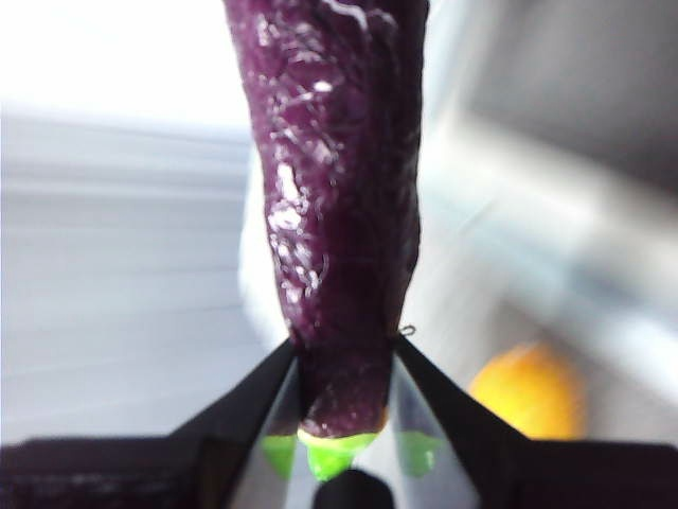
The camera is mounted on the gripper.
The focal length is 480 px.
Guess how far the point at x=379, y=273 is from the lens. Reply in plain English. About 10.0 centimetres.
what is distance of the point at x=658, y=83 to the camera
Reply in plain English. 17.7 centimetres or so.
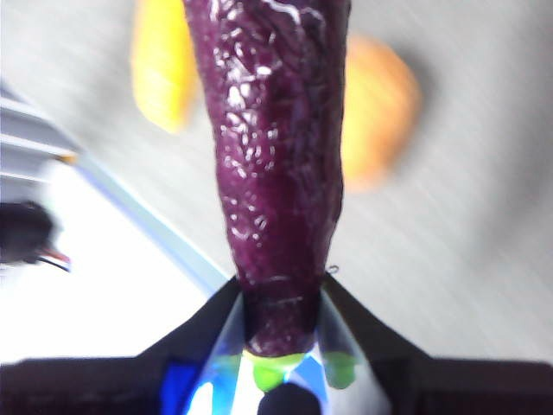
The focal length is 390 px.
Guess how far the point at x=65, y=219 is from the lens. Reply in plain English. About 44.5 centimetres.
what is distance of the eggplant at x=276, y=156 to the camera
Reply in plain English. 8.8 centimetres or so.
